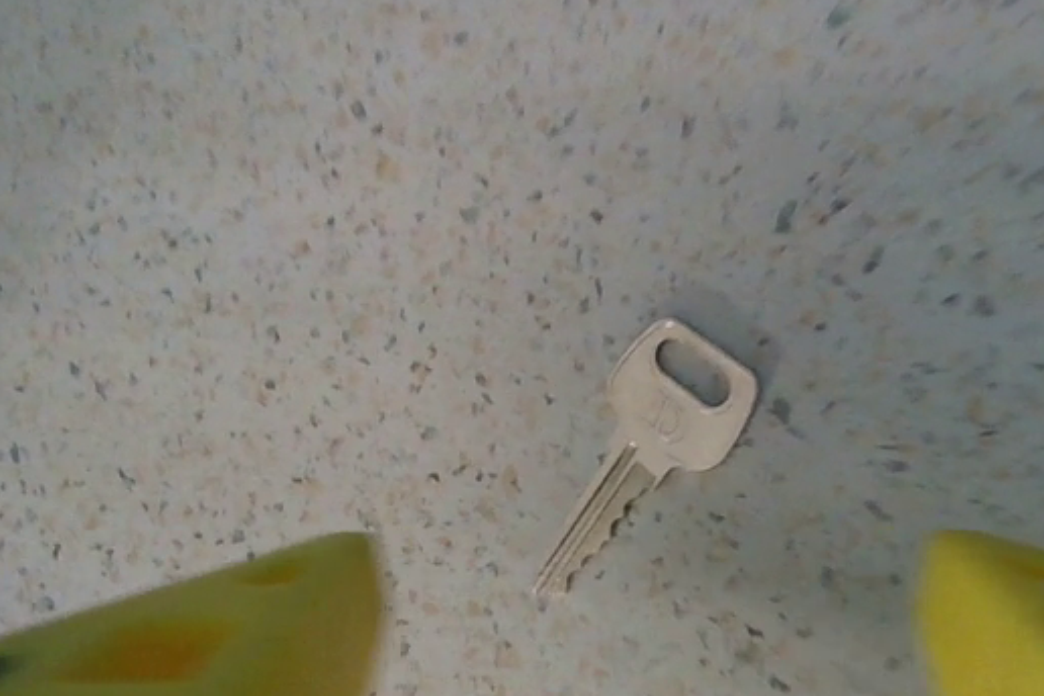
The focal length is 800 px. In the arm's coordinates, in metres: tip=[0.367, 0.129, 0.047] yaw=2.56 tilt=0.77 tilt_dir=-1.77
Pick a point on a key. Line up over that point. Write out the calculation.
Key: at (668, 431)
Spot straight below the gripper: (728, 546)
Gap right in the image ≈ -0.010 m
Gap up in the image ≈ 0.019 m
Image right, in the arm's axes = (cos(yaw), sin(yaw)) = (cos(2.56), sin(2.56)) = (-0.836, 0.549)
Image up, in the arm's axes = (-sin(yaw), cos(yaw)) = (-0.549, -0.836)
Move = gap right · image right + gap up · image up = -0.010 · (-0.836, 0.549) + 0.019 · (-0.549, -0.836) = (-0.002, -0.021) m
Goal = tip + move = (0.367, 0.129) + (-0.002, -0.021) = (0.365, 0.108) m
Distance to move = √((-0.002)² + (-0.021)²) = 0.021 m
Lined up before the move (within 0.02 m)? 0.021 ≥ 0.02, so no
